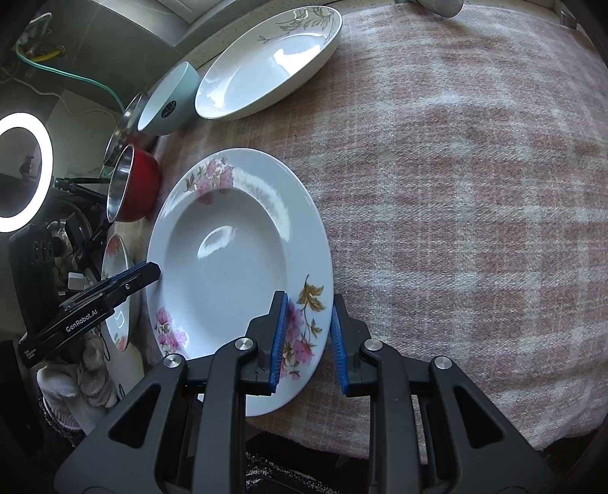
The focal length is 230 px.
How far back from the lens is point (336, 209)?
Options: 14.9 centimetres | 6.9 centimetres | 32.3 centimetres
14.9 centimetres
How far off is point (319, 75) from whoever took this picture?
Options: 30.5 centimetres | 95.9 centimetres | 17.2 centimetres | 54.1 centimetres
17.2 centimetres
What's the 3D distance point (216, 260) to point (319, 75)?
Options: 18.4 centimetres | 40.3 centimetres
18.4 centimetres
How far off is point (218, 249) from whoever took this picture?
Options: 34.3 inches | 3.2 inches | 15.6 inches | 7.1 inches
7.1 inches
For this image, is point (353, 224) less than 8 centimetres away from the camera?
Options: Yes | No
No
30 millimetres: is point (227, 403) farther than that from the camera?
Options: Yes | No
Yes
